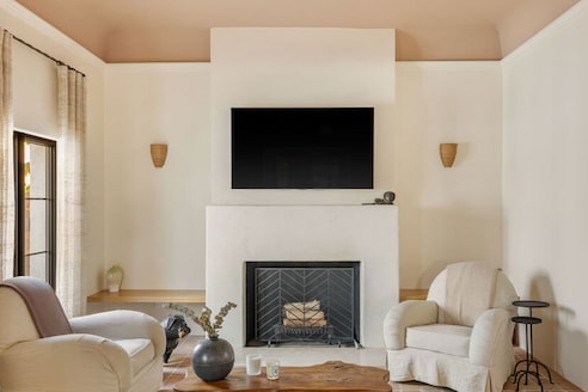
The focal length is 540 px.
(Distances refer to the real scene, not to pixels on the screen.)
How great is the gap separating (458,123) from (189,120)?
2.79 meters

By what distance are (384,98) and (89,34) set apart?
2883mm

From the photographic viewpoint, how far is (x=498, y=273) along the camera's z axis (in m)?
4.25

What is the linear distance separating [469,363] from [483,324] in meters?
0.29

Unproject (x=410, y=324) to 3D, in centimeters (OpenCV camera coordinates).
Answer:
(90, 100, 411)

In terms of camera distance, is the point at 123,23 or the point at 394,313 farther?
the point at 123,23

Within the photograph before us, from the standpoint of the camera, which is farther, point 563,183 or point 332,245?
point 332,245

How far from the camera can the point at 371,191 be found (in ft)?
17.1

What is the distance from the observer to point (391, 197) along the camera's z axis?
505cm

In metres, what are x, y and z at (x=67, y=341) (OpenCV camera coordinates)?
(-1.31, 0.84, 3.10)

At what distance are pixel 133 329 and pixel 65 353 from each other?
0.69 meters

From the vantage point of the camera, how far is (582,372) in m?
3.77

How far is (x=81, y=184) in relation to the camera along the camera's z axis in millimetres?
4835

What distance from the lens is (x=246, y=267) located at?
515 cm

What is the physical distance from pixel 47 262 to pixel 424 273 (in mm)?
3573

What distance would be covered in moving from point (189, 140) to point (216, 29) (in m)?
1.15

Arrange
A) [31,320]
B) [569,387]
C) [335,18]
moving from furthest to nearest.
[335,18], [569,387], [31,320]

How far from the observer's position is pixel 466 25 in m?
5.33

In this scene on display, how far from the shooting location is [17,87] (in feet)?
13.2

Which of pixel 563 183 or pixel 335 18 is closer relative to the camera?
pixel 563 183

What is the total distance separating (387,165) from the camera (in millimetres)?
5242

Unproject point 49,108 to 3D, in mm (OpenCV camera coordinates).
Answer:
(-2030, -729, 4503)

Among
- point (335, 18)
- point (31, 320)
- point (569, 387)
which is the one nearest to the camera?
point (31, 320)
